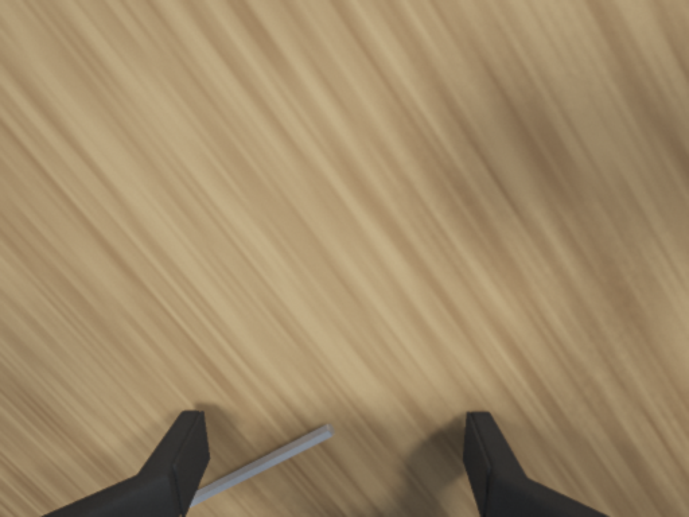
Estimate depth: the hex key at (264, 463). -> 130 mm
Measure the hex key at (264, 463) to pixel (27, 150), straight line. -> 106 mm
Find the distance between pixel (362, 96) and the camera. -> 102 mm
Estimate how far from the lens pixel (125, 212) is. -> 114 mm
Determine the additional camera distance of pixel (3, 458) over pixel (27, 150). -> 30 mm
